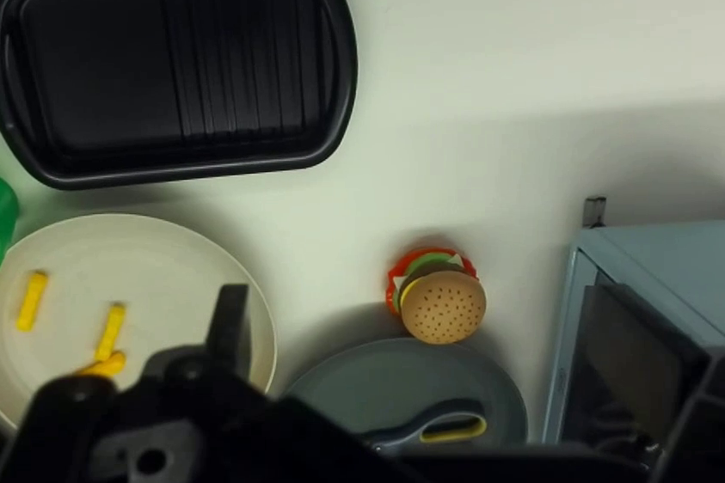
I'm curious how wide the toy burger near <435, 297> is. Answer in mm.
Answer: 82 millimetres.
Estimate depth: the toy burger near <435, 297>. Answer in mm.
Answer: 494 millimetres.
